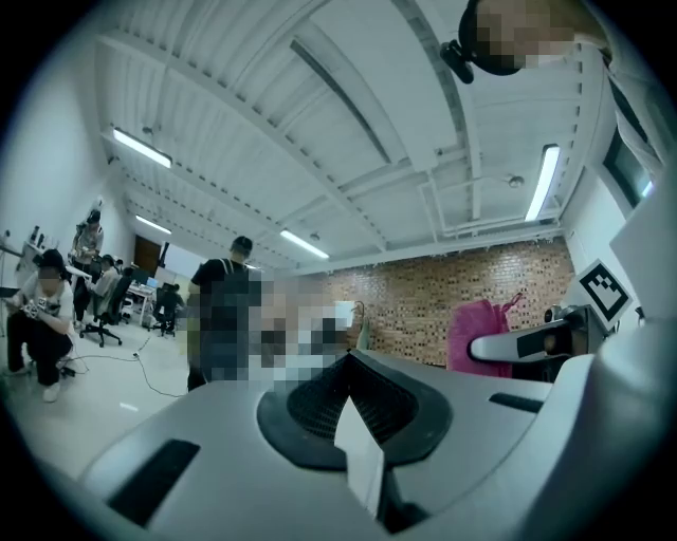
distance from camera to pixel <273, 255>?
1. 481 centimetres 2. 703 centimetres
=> 1
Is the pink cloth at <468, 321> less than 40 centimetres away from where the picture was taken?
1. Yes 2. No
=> 1
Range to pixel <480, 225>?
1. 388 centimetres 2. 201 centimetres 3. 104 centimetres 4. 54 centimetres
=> 2
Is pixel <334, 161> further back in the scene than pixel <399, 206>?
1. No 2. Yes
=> 1
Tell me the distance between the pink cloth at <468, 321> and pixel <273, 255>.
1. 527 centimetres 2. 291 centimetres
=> 1
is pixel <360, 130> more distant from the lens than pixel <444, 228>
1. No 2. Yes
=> 1
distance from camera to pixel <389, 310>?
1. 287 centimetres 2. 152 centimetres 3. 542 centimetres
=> 1
